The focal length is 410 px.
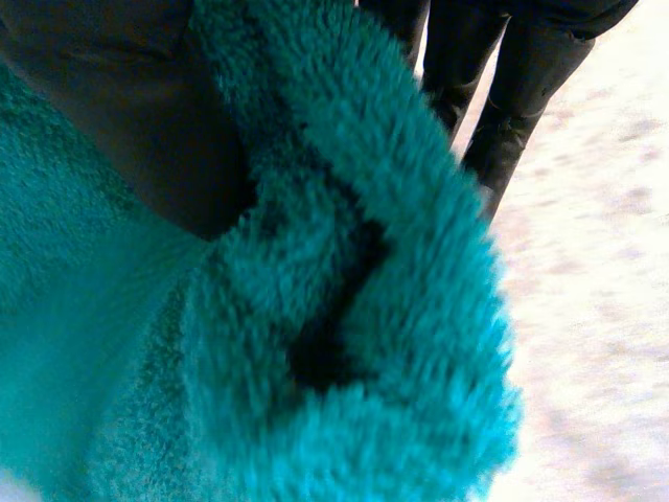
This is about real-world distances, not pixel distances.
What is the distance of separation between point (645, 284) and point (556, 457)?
0.698 ft

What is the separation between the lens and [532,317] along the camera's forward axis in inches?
19.01

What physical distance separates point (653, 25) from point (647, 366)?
0.400 metres

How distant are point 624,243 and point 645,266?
0.104 feet

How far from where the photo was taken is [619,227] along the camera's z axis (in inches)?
18.31

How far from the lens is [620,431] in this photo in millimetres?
431

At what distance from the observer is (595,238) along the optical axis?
0.473 meters

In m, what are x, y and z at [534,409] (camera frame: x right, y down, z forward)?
(0.232, 0.184, 0.465)

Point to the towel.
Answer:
(355, 313)

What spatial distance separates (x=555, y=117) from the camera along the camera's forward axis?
0.514 metres

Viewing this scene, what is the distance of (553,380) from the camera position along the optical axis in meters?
0.463

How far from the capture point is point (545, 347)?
0.472 metres

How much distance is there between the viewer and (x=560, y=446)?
0.449 metres

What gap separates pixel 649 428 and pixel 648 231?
209 mm

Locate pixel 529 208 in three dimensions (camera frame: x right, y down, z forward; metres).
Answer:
(0.245, -0.048, 0.507)
